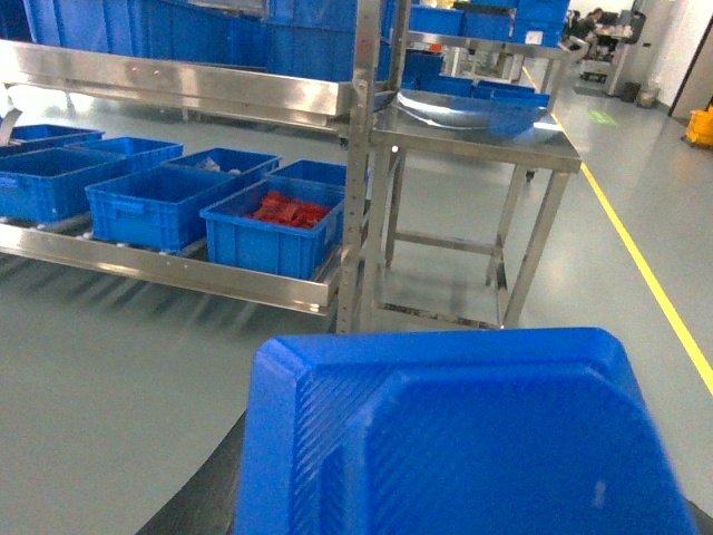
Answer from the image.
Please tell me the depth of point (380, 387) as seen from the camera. Approx. 7.1 cm.
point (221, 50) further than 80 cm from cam Yes.
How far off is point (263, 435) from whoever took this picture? Approx. 8.4 cm.
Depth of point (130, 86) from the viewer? Approx. 107.2 cm.
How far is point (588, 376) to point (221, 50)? Approx. 164.8 cm.
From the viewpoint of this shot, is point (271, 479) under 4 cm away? No.
